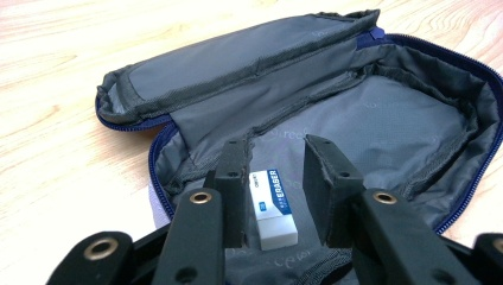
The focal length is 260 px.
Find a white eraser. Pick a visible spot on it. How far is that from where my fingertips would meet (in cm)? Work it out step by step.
Where the fingertips would meet: pixel (273, 159), depth ~ 11.4 cm
White eraser: pixel (277, 227), depth ~ 12.4 cm
Ahead = object depth - fingertip depth = 12.4 - 11.4 = 1.0 cm
Right of the fingertips ~ 0.3 cm
Down from the fingertips ~ 3.3 cm
Straight-line distance = sqrt(ahead**2 + right**2 + down**2) = sqrt(1.0**2 + 0.3**2 + 3.3**2) = 3.5 cm
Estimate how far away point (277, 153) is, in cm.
17.0
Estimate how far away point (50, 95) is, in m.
0.204
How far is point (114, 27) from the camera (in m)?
0.266
